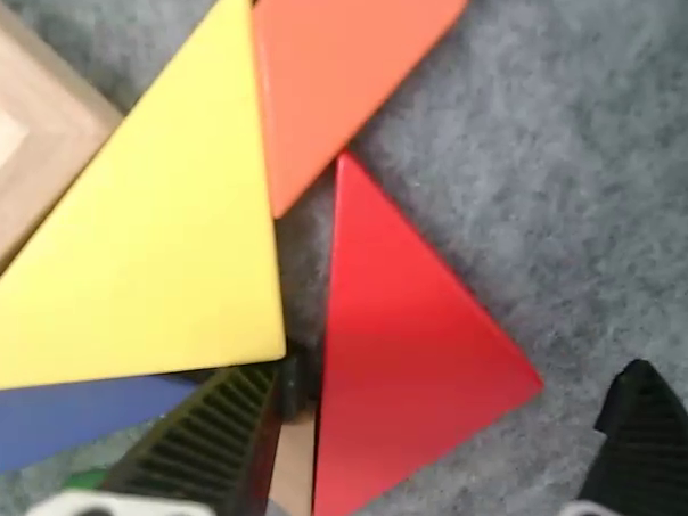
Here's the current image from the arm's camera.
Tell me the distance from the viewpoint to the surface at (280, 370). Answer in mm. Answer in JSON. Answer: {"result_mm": 111}
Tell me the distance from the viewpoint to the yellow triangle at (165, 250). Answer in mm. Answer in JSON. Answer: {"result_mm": 98}
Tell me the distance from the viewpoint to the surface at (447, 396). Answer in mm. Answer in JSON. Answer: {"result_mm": 118}
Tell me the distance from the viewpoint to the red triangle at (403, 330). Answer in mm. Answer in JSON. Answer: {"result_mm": 110}
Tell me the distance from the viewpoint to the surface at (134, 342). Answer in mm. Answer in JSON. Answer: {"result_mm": 104}
